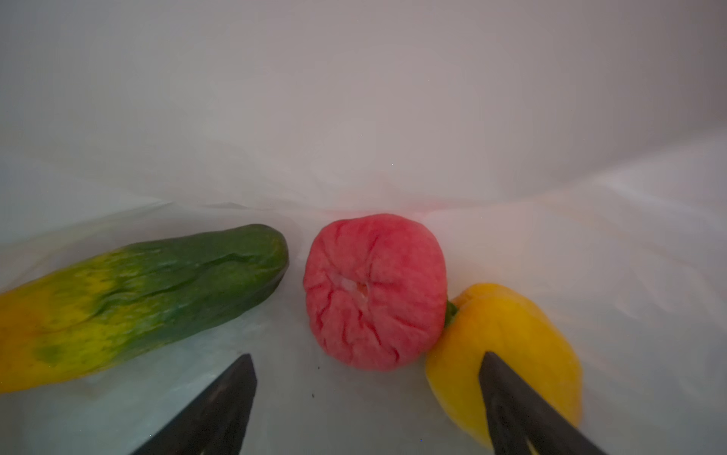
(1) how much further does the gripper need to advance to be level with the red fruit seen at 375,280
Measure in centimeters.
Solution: 2.3
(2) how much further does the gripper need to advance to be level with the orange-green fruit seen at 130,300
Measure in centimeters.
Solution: 1.3
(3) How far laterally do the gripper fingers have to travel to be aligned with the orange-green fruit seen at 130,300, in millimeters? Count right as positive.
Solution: -92
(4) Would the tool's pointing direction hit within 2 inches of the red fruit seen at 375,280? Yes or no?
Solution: yes
